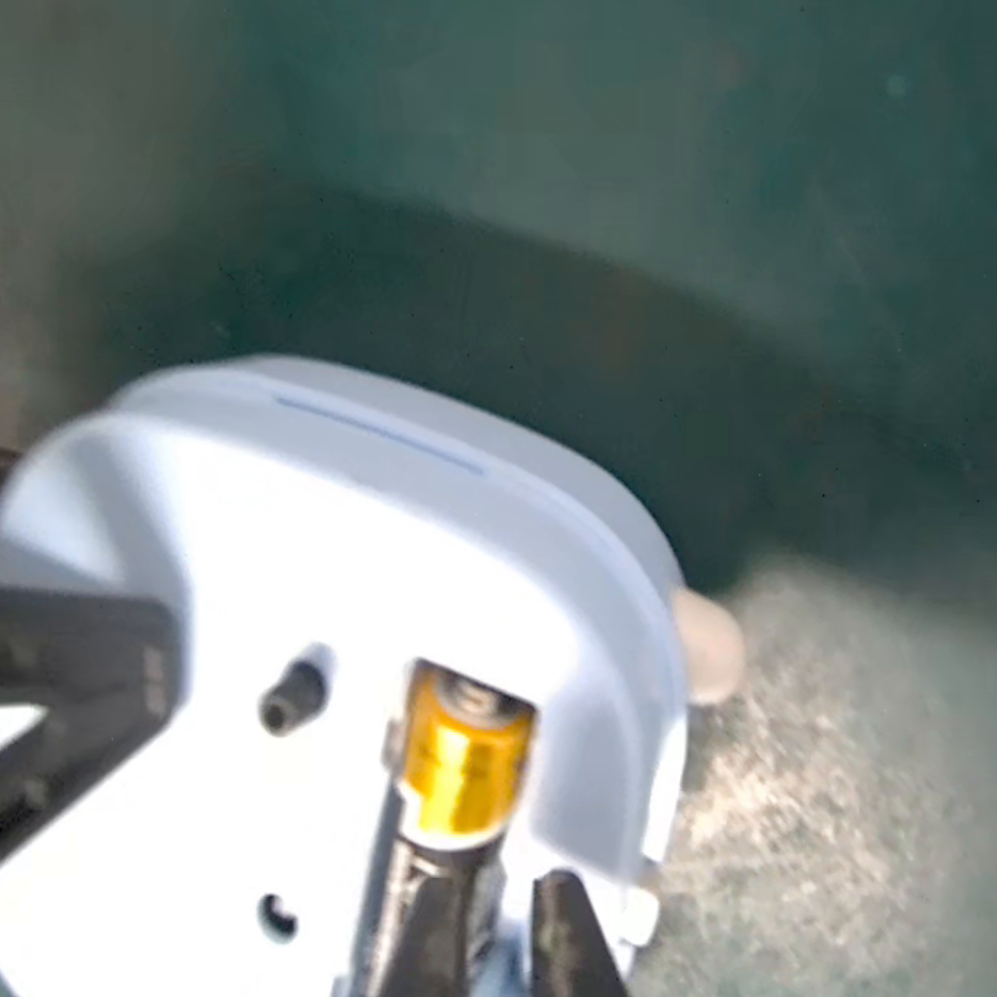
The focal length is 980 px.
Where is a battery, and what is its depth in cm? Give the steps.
Pixel: (465, 724)
Edges: (402, 750), (522, 776)
Size in pixels = √((522 − 402)² + (776 − 750)²) = 123 px
Real size ≈ 1.3 cm
Distance = focal length × real size ÷ size in pixels = 980 × 1.3 ÷ 123 = 10.4 cm
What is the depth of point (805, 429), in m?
0.132
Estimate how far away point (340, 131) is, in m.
0.148
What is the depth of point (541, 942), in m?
0.084
